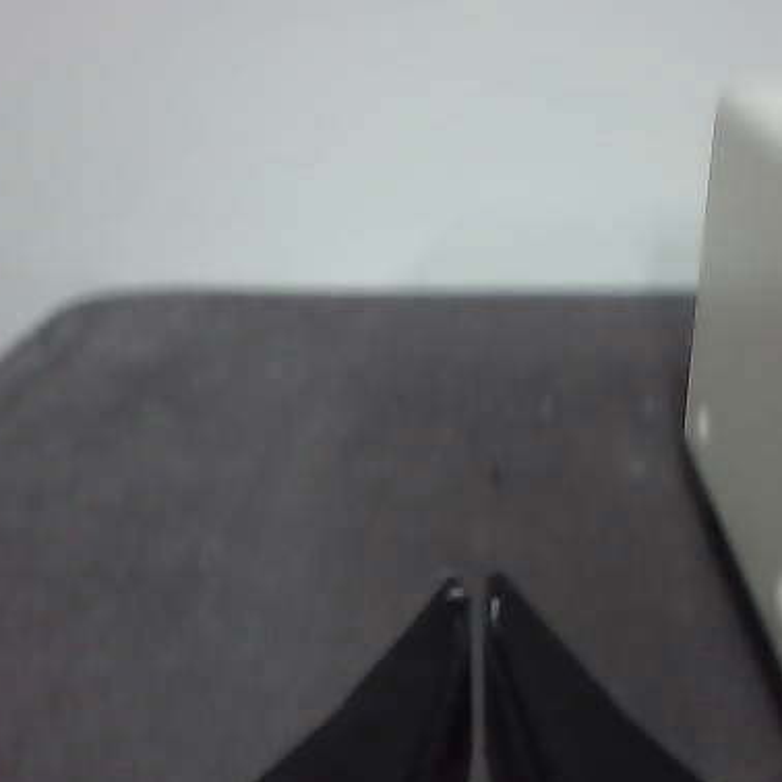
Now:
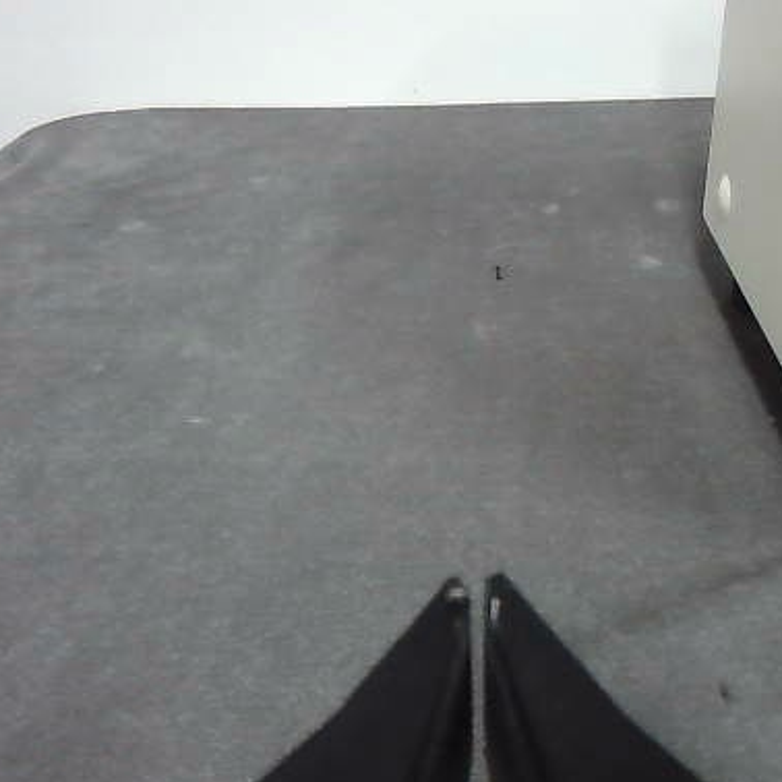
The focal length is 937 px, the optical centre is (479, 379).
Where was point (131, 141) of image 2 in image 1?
[155, 324]
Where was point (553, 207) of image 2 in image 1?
[547, 407]
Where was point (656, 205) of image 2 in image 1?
[643, 407]
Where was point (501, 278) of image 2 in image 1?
[499, 481]
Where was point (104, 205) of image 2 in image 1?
[129, 393]
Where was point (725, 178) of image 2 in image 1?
[702, 410]
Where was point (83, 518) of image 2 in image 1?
[107, 736]
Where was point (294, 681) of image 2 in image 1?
out of view
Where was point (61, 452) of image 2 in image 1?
[86, 663]
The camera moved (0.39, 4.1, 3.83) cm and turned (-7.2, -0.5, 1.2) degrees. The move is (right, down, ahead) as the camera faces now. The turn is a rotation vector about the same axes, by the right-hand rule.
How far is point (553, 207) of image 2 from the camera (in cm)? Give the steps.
Same point in image 1: (547, 407)
Lens distortion: small
Corrected for the turn = (547, 407) rotated by (7.2, 0.5, -1.2) degrees = (555, 287)
Parallax in y = 287 − 207 = 80 px
Pixels from centre = 287 − 379 = -92 px
Depth = (focal length × move down − pixels from centre × move ahead) / parallax = (937 × 4.1 − (-92) × 3.83) / 80 = (3841.7 − (-352.36)) / 80 = 4194.06 / 80 = 52.4 cm
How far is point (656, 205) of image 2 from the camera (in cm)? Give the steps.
Same point in image 1: (643, 407)
Lens distortion: small
Corrected for the turn = (643, 407) rotated by (7.2, 0.5, -1.2) degrees = (652, 285)
Parallax in y = 285 − 205 = 80 px
Pixels from centre = 285 − 379 = -94 px
Depth = (focal length × move down − pixels from centre × move ahead) / parallax = (937 × 4.1 − (-94) × 3.83) / 80 = (3841.7 − (-360.02)) / 80 = 4201.72 / 80 = 52.5 cm
